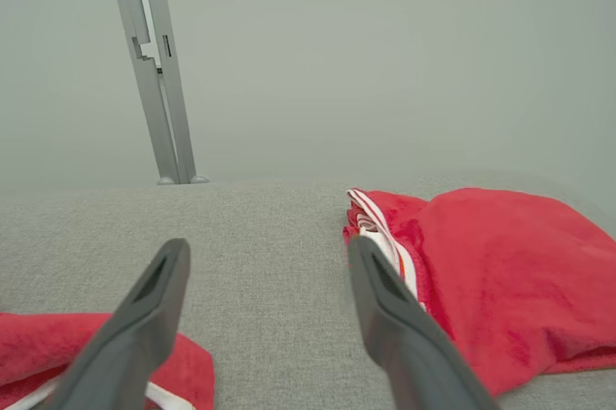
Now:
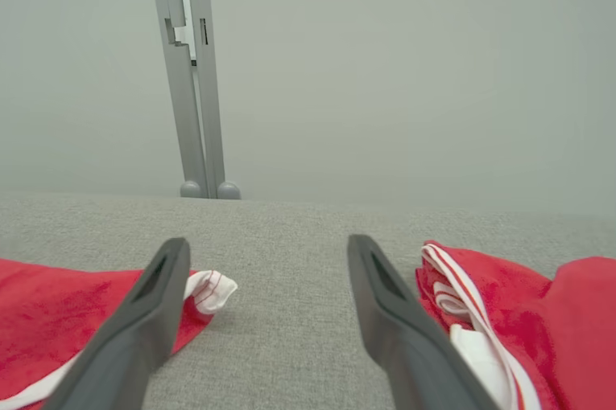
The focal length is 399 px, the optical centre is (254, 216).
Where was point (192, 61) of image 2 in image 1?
[158, 69]
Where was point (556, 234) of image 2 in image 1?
[450, 181]
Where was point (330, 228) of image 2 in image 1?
[286, 193]
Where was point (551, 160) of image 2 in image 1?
[464, 131]
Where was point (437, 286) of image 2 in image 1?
[358, 216]
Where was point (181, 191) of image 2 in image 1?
[158, 184]
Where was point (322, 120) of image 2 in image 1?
[274, 114]
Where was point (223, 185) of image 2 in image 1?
[195, 178]
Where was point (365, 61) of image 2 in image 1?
[305, 62]
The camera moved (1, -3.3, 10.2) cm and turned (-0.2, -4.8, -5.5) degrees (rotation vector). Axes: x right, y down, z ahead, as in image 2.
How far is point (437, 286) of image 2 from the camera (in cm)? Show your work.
In image 1: (358, 216)
Lens distortion: small
Without the rotation = (358, 216) rotated by (0.2, 4.8, 5.5) degrees = (394, 226)
Disparity in y = 226 - 286 = -60 px
Pixels from centre = 226 - 216 = 10 px
Depth = (focal length * move down - pixels from centre * move ahead) / disparity = (399 * (-3.3) - 10 * 10.2) / (-60) = (-1316.7 - 102) / (-60) = -1418.7 / (-60) = 23.6 cm
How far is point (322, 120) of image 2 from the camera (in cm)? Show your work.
In image 1: (274, 114)
Lens distortion: small
Without the rotation = (274, 114) rotated by (0.2, 4.8, 5.5) degrees = (318, 116)
Disparity in x = 318 - 322 = -4 px, too small to triangulate
Estimated depth: about 62.1 cm
